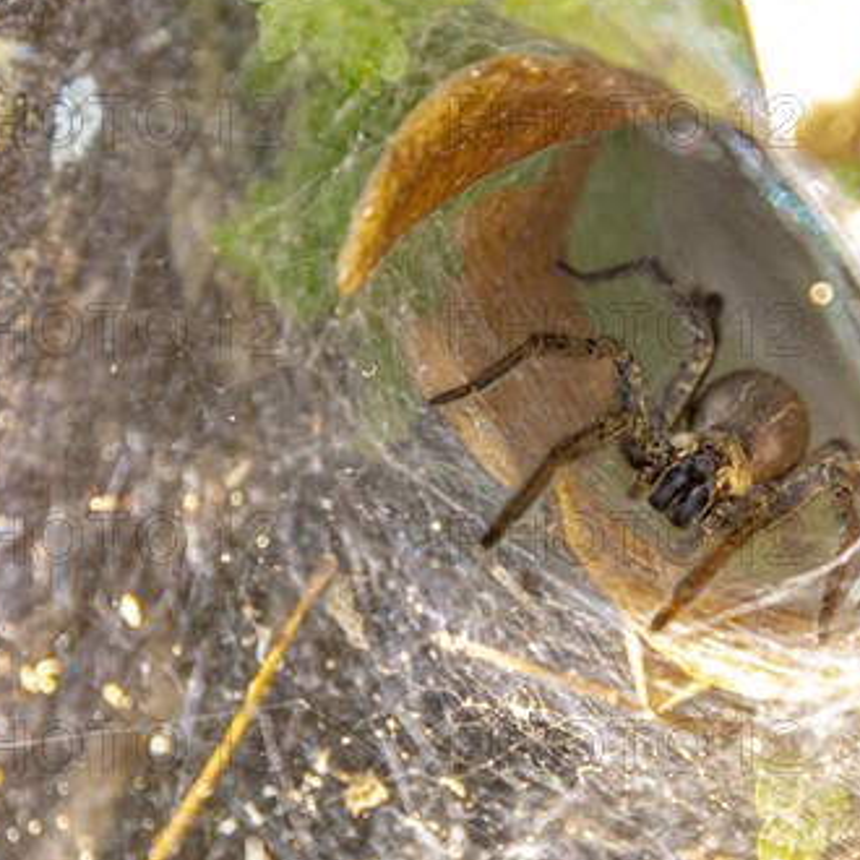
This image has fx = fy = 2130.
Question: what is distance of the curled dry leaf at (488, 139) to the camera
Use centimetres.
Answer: about 17.8cm

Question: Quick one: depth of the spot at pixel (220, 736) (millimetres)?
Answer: about 177mm

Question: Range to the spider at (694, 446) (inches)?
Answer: about 8.2in

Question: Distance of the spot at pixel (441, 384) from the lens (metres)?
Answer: about 0.190m

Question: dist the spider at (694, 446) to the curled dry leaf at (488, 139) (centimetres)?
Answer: about 4.4cm

